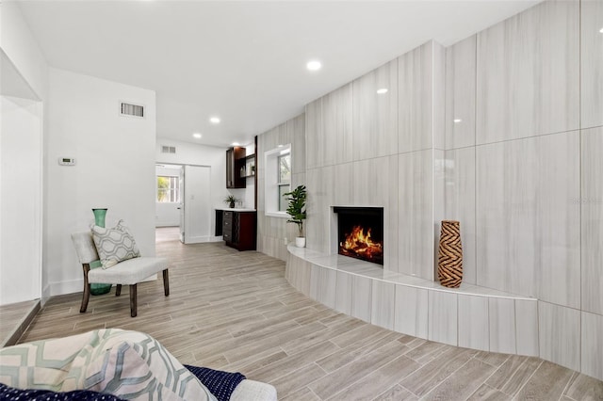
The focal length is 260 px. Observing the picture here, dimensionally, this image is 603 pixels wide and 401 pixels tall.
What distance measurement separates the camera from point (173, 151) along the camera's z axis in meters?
6.59

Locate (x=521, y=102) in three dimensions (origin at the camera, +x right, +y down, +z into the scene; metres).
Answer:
(1.73, -0.77, 2.08)

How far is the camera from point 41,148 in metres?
2.69

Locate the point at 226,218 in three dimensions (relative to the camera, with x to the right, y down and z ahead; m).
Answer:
(-1.86, 0.46, 6.57)

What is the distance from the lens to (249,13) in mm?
2156

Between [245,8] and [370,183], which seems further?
[370,183]

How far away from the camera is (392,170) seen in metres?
2.77

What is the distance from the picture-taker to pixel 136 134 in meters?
3.54

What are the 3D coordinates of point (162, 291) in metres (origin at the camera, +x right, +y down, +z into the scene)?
(-1.70, 1.11, 3.24)

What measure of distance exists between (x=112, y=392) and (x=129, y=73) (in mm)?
3718

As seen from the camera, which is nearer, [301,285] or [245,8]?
[245,8]

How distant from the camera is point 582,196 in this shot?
70.2 inches

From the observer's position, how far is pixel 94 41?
2.54 metres

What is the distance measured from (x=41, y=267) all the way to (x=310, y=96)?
3.71 meters

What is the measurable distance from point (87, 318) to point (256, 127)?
410 centimetres

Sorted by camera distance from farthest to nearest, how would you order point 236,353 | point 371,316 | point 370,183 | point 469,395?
point 370,183
point 371,316
point 236,353
point 469,395

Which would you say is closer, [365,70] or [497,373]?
[497,373]

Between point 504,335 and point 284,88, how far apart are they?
3.44 meters

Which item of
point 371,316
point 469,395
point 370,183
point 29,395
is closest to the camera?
point 29,395

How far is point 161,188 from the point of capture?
36.0 ft

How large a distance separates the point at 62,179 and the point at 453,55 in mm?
4444

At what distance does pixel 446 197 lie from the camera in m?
2.53

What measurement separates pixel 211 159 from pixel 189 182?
830 mm
